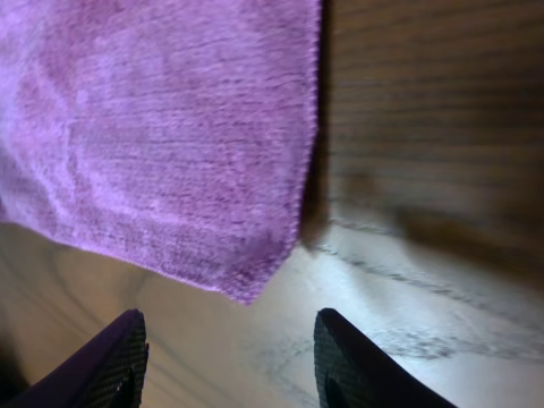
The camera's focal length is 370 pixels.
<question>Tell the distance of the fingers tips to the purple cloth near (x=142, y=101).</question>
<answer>about 11.8 cm</answer>
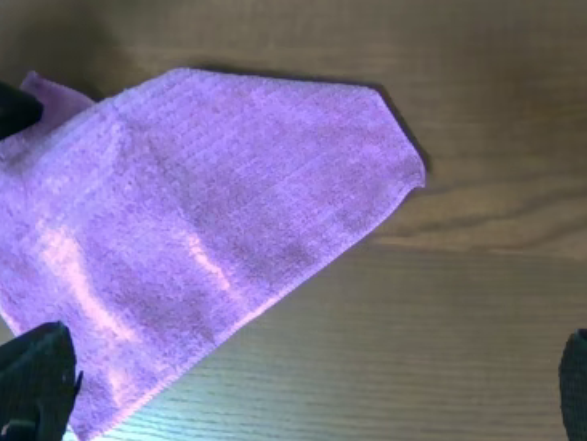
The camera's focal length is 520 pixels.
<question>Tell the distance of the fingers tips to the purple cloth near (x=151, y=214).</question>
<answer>about 25.2 cm</answer>
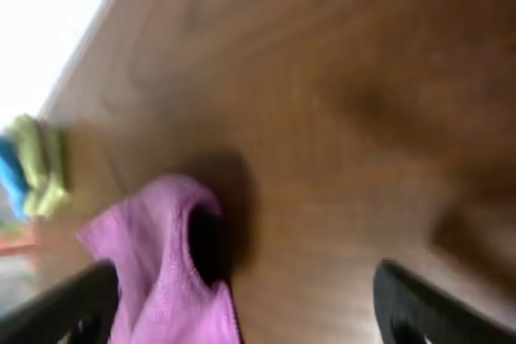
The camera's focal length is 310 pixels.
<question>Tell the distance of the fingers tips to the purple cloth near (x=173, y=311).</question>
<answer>about 10.8 cm</answer>
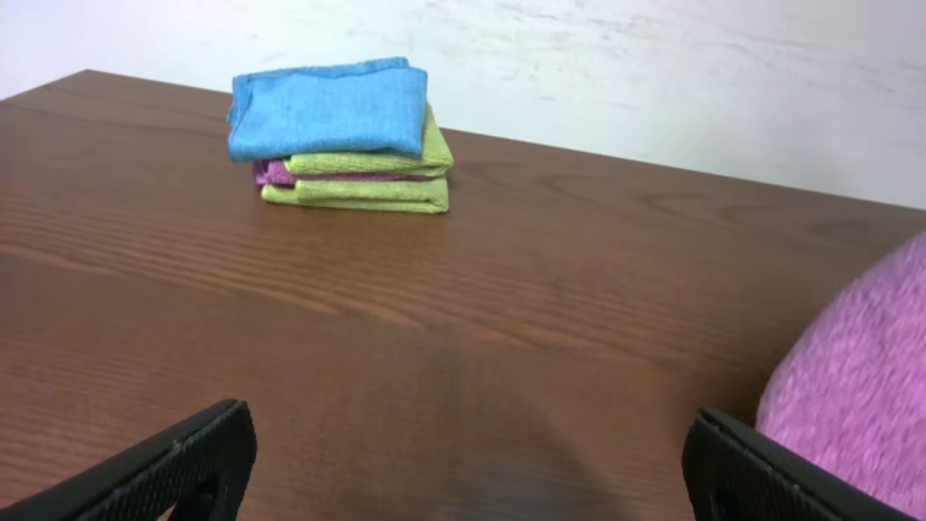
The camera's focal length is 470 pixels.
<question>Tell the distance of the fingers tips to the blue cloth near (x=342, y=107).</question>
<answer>about 37.1 cm</answer>
